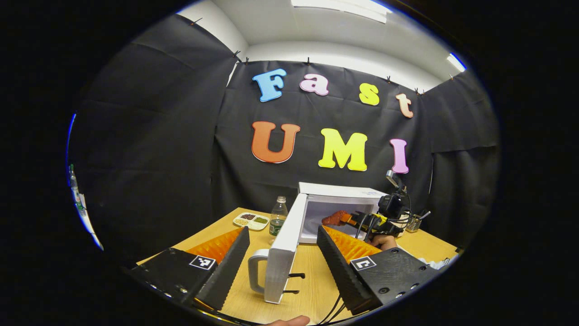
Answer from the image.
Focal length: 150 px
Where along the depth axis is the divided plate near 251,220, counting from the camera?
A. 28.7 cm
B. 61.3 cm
B.
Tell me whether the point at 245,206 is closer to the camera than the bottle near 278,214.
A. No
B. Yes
A.
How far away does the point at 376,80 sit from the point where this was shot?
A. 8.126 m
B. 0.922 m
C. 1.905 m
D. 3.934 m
B.
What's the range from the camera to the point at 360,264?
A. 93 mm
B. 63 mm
B.
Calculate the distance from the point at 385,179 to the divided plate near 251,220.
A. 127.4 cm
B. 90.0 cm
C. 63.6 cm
B.
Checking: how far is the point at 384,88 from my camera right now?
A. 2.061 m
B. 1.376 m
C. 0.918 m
C.
